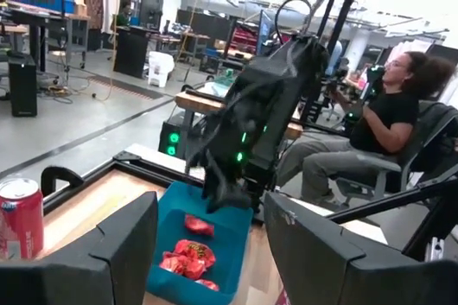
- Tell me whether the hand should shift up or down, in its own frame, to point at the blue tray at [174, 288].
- Down
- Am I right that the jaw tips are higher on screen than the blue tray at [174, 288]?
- Yes
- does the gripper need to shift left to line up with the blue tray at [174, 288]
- Yes
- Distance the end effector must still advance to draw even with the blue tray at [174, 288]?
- 228 mm
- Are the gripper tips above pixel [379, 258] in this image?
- Yes
